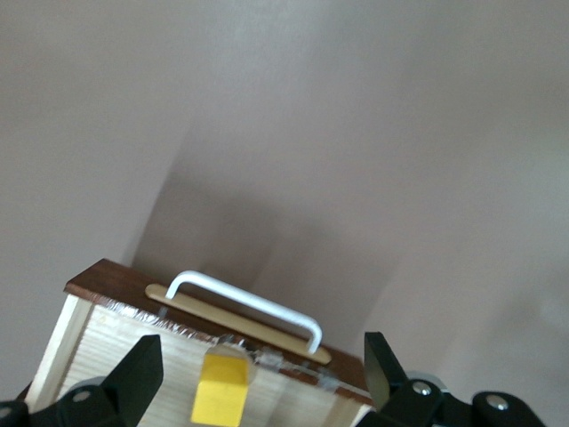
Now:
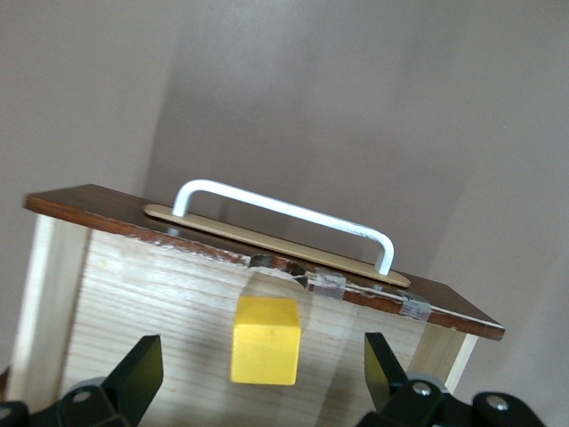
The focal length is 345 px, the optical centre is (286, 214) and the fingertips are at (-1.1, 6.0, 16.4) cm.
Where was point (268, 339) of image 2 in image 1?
[223, 393]
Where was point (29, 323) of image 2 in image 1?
[46, 367]
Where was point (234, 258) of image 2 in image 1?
[207, 339]
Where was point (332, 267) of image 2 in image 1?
[276, 346]
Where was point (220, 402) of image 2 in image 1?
out of view
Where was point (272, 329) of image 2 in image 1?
[227, 386]
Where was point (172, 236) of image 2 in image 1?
[163, 316]
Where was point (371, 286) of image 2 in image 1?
[300, 362]
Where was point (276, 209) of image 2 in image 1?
[240, 299]
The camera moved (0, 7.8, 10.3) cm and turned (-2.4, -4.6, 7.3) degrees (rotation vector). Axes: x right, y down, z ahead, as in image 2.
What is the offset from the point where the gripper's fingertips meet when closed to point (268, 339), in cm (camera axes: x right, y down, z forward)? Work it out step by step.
Match in image 1: (223, 393)
Lens distortion: small
With the camera's turn undone = (223, 393) rotated by (2.4, 4.6, -7.3) degrees = (274, 378)
Parallax in y = 378 - 339 = 39 px
Pixels from centre = 378 - 214 = 164 px
Depth = (focal length · move down - pixels from centre · move ahead) / parallax = (345 · 7.8 - 164 · 10.3) / 39 = (2691 - 1689.2) / 39 = 1001.8 / 39 = 25.7 cm
Right of the camera = (x - centre x) · depth / focal length = (268 - 286) · 25.7 / 345 = -1.3 cm
Down from the camera = (y - centre y) · depth / focal length = (339 - 214) · 25.7 / 345 = 9.3 cm
Offset = (right, down, depth) - fingertips = (-1.3, 9.3, 25.7) - (-1.1, 6.0, 16.4) = (-0.2, 3.3, 9.3) cm
If I closed now, would that point be between the fingertips? no
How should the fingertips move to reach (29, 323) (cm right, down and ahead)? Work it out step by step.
Match in image 1: (46, 367)
Lens distortion: small
With the camera's turn undone = (46, 367) rotated by (2.4, 4.6, -7.3) degrees = (107, 369)
Parallax in x = 107 - 29 = 78 px
Pixels from centre = 107 - 286 = -179 px
Depth = (focal length · move right - pixels from centre · move ahead) / parallax = (345 · 0 - (-179) · 10.3) / 78 = (0 - (-1843.7)) / 78 = 1843.7 / 78 = 23.6 cm
Right of the camera ≈ -17.8 cm
Down from the camera ≈ 7.5 cm
Offset = (right, down, depth) - fingertips = (-17.8, 7.5, 23.6) - (-1.1, 6.0, 16.4) = (-16.7, 1.5, 7.2) cm
If I closed now, would that point be between the fingertips? no
